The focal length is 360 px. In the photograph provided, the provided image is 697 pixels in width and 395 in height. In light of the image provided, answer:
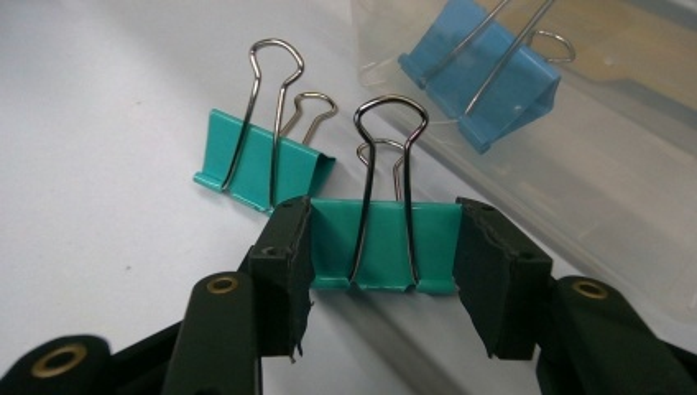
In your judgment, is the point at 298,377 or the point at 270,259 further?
the point at 298,377

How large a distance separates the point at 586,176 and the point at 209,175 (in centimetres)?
13.5

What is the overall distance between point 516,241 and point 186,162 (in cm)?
11.8

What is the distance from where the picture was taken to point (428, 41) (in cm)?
11.2

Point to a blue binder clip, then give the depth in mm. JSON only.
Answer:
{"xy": [485, 81], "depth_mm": 101}

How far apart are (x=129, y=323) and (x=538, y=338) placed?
0.113 m

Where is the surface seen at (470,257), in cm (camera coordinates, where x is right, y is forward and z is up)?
(2.8, 8.1, -1.4)

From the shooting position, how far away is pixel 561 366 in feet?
0.201

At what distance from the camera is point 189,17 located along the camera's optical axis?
176 millimetres

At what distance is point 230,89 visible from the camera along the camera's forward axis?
15.3 centimetres

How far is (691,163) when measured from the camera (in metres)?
0.130

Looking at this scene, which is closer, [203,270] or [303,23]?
[203,270]

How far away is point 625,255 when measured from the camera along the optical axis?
0.378 ft

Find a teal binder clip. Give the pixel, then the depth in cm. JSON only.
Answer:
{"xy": [378, 250], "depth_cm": 8.8}

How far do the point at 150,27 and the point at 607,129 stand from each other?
0.686ft

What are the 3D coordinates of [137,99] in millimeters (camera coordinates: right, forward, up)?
(-90, 152, 42)

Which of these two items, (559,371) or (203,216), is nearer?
(559,371)

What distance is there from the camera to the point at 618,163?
0.131m

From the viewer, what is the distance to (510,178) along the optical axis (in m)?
0.129
